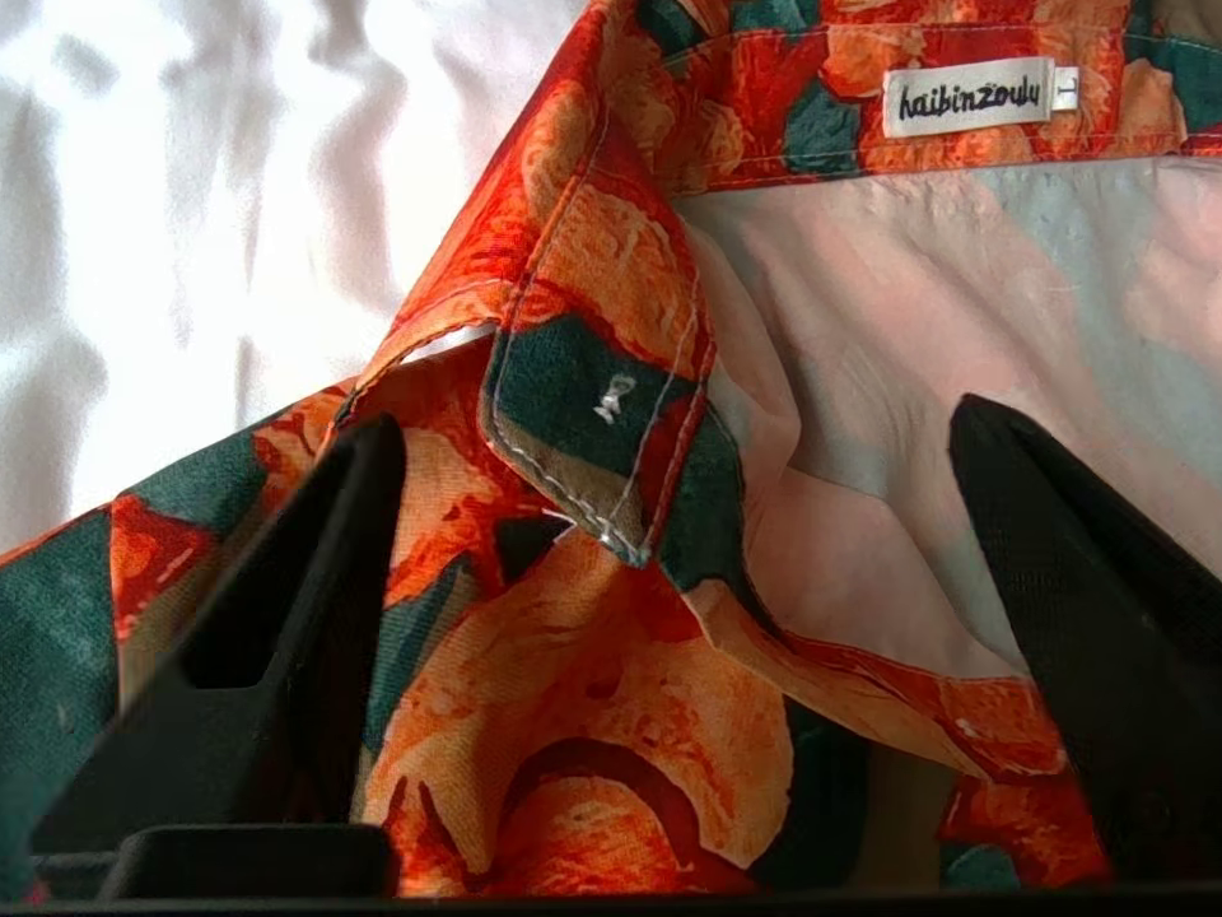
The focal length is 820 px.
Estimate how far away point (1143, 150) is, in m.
0.236
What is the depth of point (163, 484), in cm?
13.0
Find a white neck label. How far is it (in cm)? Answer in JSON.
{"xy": [990, 93], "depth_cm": 20.8}
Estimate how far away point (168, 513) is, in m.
0.127
